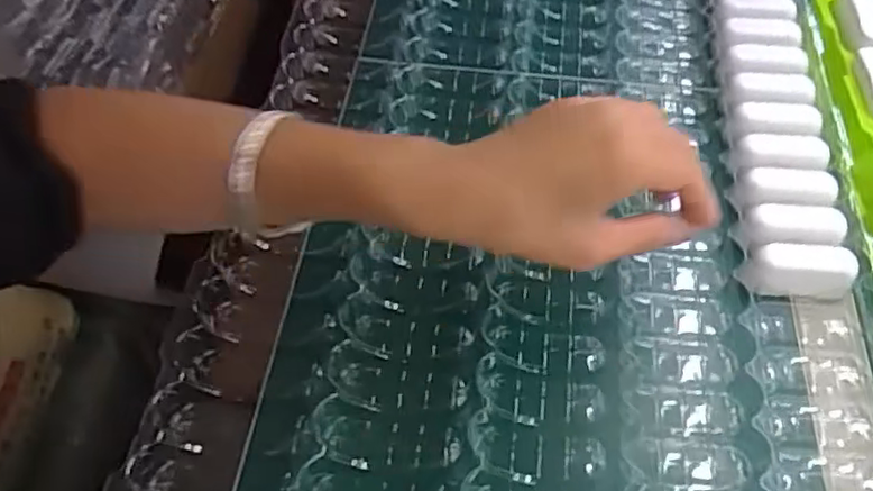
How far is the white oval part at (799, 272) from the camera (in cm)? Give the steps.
Endpoints: (741, 267), (857, 275)
True size ≈ 7.1 cm
Size in the image = √((857 - 741)² + (275 - 267)²) = 116 px
Focal length ≈ 710 px
Distance = focal length · true size / size in the image = 710 · 7.1 / 116 = 43.5 cm
